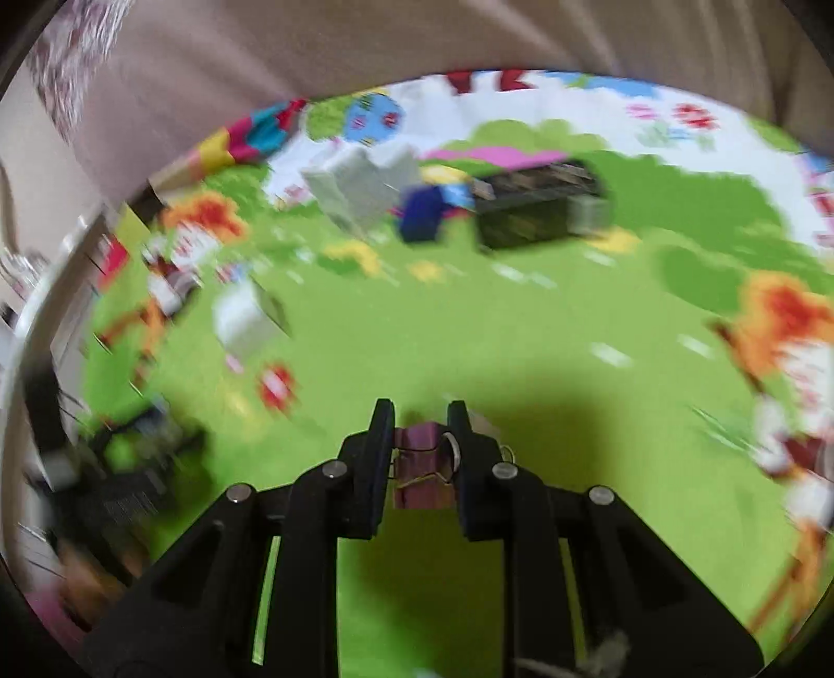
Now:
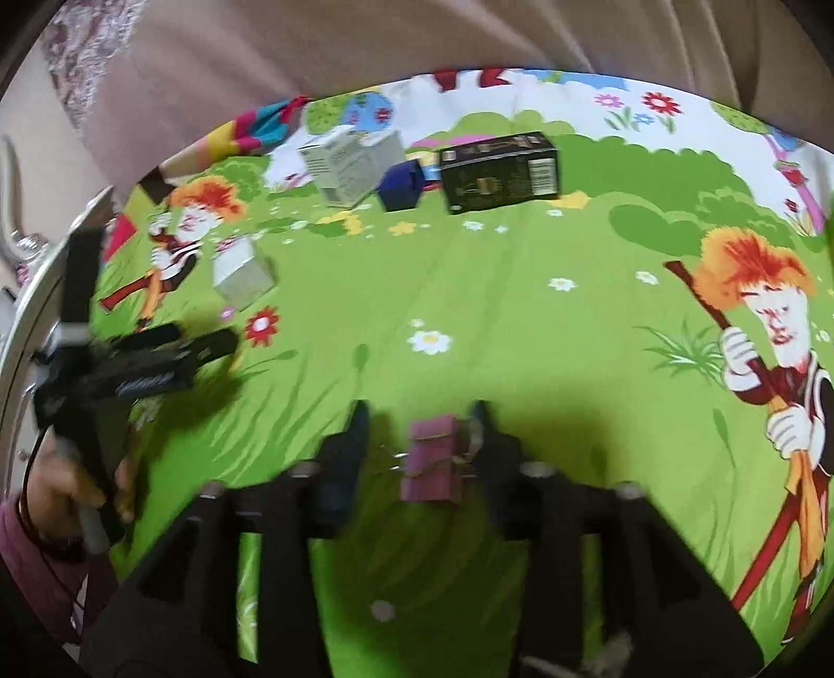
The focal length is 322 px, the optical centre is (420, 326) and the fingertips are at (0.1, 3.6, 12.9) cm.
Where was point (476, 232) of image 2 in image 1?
[513, 285]
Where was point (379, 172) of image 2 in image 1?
[395, 196]
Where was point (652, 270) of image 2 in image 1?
[696, 332]
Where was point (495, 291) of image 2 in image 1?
[540, 367]
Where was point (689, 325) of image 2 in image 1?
[729, 399]
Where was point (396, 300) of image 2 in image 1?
[427, 366]
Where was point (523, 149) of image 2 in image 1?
[567, 185]
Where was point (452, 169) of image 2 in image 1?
[493, 212]
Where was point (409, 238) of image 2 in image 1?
[437, 288]
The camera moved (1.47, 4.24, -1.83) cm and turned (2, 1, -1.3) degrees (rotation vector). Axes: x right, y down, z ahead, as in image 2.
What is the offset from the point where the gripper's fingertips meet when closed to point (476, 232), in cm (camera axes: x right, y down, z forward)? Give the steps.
Same point in image 1: (513, 285)
Lens distortion: small
With the camera's turn undone = (513, 285) rotated by (-2, -1, 1.3) degrees = (507, 299)
Disparity in y = 299 - 232 = 67 px
Pixels from centre = 299 - 326 = -27 px
Depth = (focal length × move down - pixels from centre × move ahead) / disparity = (322 × 4.24 - (-27) × (-1.83)) / 67 = (1365.28 - 49.41) / 67 = 1315.87 / 67 = 19.6 cm
Right of the camera ≈ 3.6 cm
Down from the camera ≈ -6.0 cm
From the fingertips = (right, down, depth) - fingertips = (3.6, -6.0, 19.6) - (0.1, 3.6, 12.9) = (3.5, -9.6, 6.7) cm
Between the fingers? no
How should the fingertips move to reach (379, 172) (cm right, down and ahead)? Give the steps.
Same point in image 1: (395, 196)
Lens distortion: too large to triangulate
Depth ≈ 27.0 cm
Right of the camera ≈ -3.7 cm
Down from the camera ≈ -14.2 cm
From the fingertips = (right, down, depth) - fingertips = (-3.7, -14.2, 27.0) - (0.1, 3.6, 12.9) = (-3.8, -17.8, 14.1) cm
Between the fingers? no
